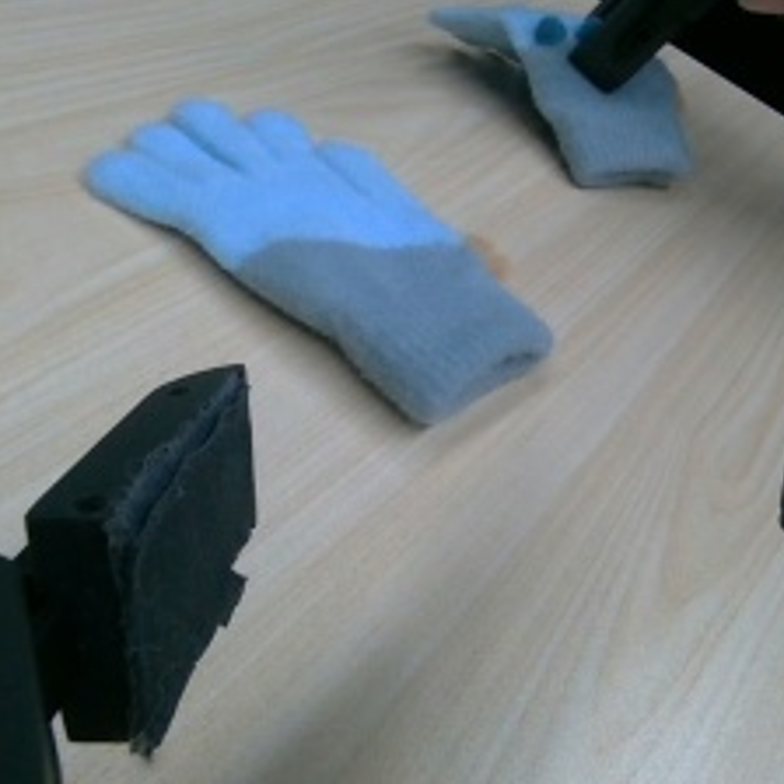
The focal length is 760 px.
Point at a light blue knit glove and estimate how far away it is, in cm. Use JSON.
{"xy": [309, 222], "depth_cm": 21.4}
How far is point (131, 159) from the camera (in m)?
0.21
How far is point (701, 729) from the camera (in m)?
0.16
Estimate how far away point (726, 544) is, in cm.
20.1
